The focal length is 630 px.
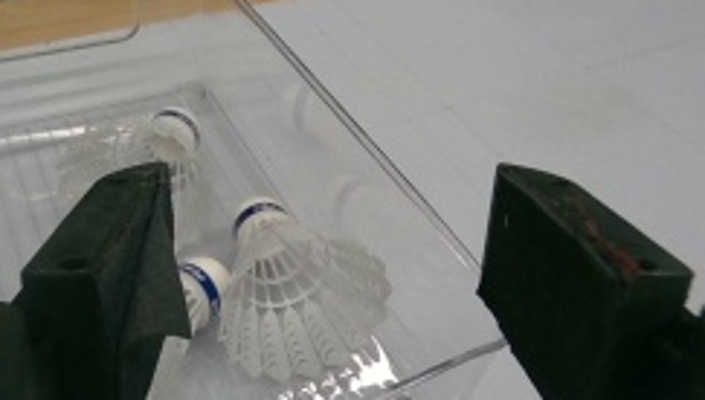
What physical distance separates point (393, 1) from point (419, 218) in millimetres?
306

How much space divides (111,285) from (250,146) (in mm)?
261

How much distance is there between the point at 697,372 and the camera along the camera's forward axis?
7.4cm

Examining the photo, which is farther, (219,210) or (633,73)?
(633,73)

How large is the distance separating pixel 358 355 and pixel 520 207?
0.163 m

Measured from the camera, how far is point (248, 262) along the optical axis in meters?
0.254

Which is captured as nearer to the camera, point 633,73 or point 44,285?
point 44,285

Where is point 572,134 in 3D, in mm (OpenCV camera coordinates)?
(129, -38, 386)

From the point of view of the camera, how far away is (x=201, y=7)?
0.339m

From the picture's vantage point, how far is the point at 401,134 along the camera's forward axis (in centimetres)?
36.2

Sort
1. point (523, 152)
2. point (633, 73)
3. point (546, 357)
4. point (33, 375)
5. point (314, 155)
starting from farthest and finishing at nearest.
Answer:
point (633, 73) → point (523, 152) → point (314, 155) → point (546, 357) → point (33, 375)

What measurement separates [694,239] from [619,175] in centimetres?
5.2

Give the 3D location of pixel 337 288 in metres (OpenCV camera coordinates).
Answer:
(-0.006, 0.036, 0.250)

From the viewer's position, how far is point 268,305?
25.7cm

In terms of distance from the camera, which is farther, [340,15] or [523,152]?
[340,15]

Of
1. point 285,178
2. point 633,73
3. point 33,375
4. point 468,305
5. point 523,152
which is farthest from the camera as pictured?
point 633,73

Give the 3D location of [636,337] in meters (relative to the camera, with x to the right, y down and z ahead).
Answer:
(0.035, 0.017, 0.081)

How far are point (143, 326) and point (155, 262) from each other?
0.040 ft

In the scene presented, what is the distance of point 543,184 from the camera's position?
0.104 metres

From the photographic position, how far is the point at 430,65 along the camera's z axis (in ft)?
1.381

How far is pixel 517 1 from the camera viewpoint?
1.657 ft

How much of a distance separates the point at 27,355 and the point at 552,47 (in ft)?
1.468

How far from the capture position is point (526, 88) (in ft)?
1.365
